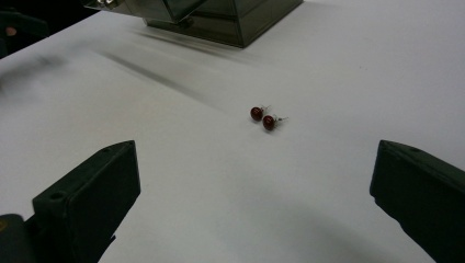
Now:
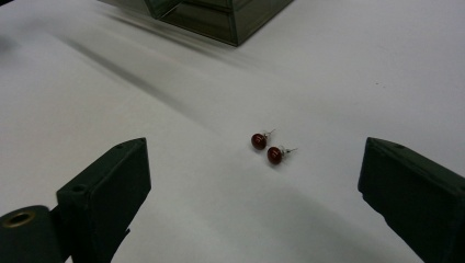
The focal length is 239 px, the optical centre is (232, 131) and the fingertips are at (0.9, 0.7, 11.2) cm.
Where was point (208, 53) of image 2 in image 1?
[219, 54]
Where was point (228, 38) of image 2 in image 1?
[236, 42]
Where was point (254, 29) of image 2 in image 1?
[258, 33]
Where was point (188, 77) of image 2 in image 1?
[202, 73]
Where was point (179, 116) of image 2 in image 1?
[193, 102]
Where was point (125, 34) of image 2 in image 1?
[152, 46]
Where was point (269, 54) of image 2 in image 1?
[270, 52]
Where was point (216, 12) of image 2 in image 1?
[225, 20]
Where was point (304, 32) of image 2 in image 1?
[301, 33]
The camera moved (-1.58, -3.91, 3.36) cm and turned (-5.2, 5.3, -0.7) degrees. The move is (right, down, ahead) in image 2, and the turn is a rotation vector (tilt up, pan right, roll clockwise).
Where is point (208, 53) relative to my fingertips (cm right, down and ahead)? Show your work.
Same point in image 1: (219, 54)
Lens distortion: small
Without the rotation = (219, 54) rotated by (5.2, -5.3, 0.7) degrees = (197, 28)
Parallax in y = 28 - 53 = -25 px
Pixels from centre = 28 - 131 = -103 px
Depth = (focal length * move down - pixels from centre * move ahead) / parallax = (239 * (-3.91) - (-103) * 3.36) / (-25) = (-934.49 - (-346.08)) / (-25) = -588.41 / (-25) = 23.5 cm
Right of the camera = (x - centre x) * depth / focal length = (208 - 232) * 23.5 / 239 = -2.4 cm
Down from the camera = (y - centre y) * depth / focal length = (53 - 131) * 23.5 / 239 = -7.7 cm
Offset = (right, down, depth) - fingertips = (-2.4, -7.7, 23.5) - (0.9, 0.7, 11.2) = (-3.3, -8.4, 12.3) cm
If I closed now, would that point be between the fingertips? no
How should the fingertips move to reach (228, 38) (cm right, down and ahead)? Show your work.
Same point in image 1: (236, 42)
Lens distortion: small
Without the rotation = (236, 42) rotated by (5.2, -5.3, 0.7) degrees = (215, 16)
Parallax in y = 16 - 38 = -22 px
Pixels from centre = 16 - 131 = -115 px
Depth = (focal length * move down - pixels from centre * move ahead) / parallax = (239 * (-3.91) - (-115) * 3.36) / (-22) = (-934.49 - (-386.4)) / (-22) = -548.09 / (-22) = 24.9 cm
Right of the camera = (x - centre x) * depth / focal length = (228 - 232) * 24.9 / 239 = -0.4 cm
Down from the camera = (y - centre y) * depth / focal length = (38 - 131) * 24.9 / 239 = -9.7 cm
Offset = (right, down, depth) - fingertips = (-0.4, -9.7, 24.9) - (0.9, 0.7, 11.2) = (-1.3, -10.4, 13.7) cm
If I closed now, would that point be between the fingertips? no
